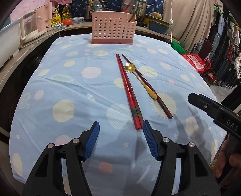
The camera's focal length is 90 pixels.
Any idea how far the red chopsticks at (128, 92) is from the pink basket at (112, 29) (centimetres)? 28.5
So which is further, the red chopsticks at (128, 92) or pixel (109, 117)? red chopsticks at (128, 92)
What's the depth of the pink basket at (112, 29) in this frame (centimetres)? 29.0
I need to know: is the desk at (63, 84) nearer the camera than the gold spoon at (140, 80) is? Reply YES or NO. YES
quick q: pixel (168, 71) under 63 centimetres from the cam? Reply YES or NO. YES
